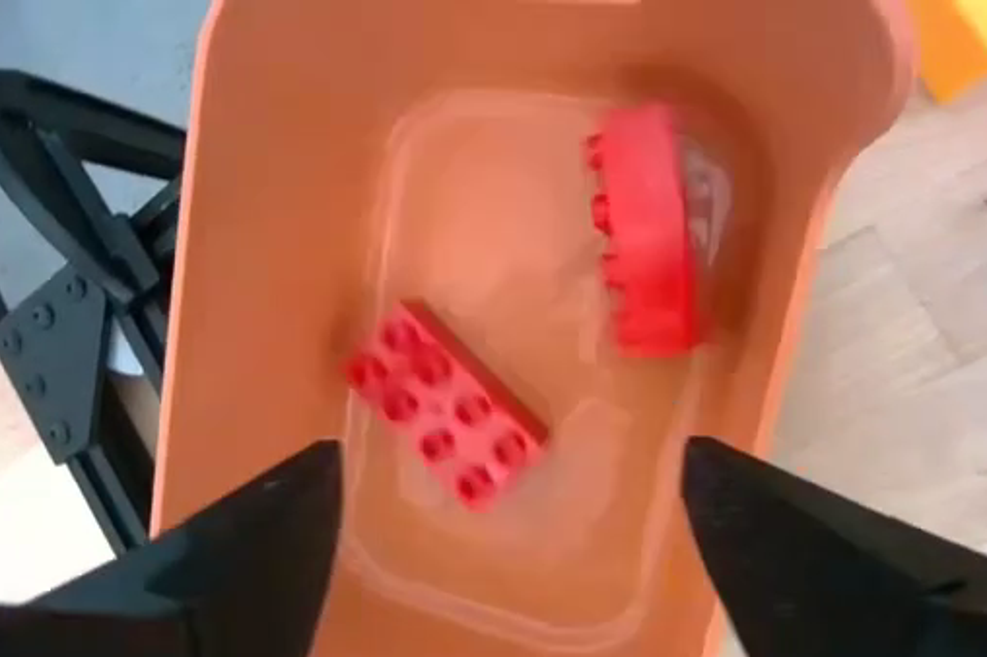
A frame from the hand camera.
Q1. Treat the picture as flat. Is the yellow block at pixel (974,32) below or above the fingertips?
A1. Above.

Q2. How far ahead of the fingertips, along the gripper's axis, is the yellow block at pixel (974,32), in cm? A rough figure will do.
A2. 8 centimetres.

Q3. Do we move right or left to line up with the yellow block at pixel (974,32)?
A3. Right.

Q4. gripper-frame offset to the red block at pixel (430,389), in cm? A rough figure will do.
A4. Left: 2 centimetres, down: 2 centimetres, forward: 8 centimetres.

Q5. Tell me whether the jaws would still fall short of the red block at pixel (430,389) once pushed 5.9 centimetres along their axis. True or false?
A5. True.

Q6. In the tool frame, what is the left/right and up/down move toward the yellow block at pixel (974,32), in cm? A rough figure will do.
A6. Right: 12 centimetres, up: 8 centimetres.

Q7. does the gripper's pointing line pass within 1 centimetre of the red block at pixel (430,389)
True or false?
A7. False.

